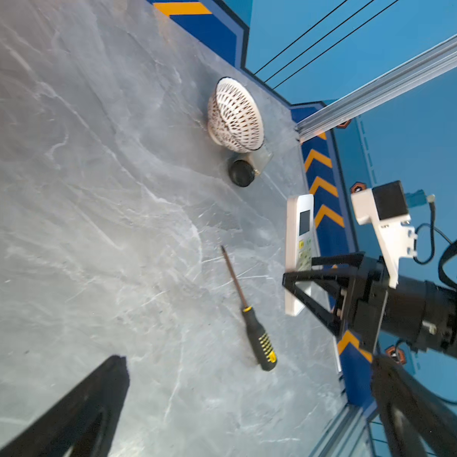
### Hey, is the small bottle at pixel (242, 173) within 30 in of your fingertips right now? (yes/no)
Yes.

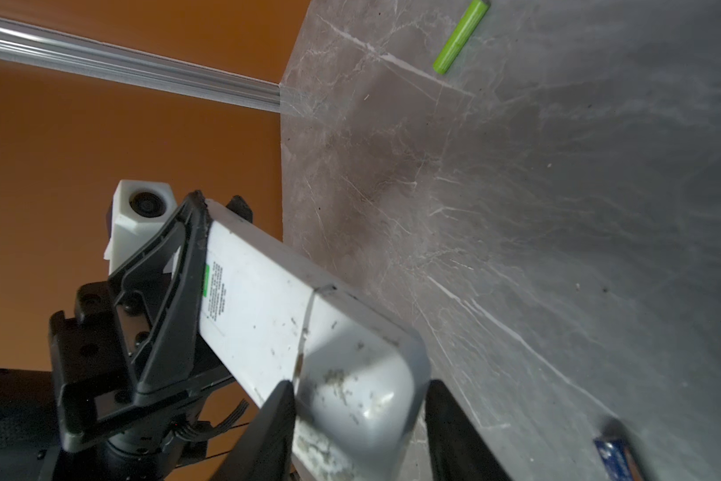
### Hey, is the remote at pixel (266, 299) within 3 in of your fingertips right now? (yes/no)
Yes.

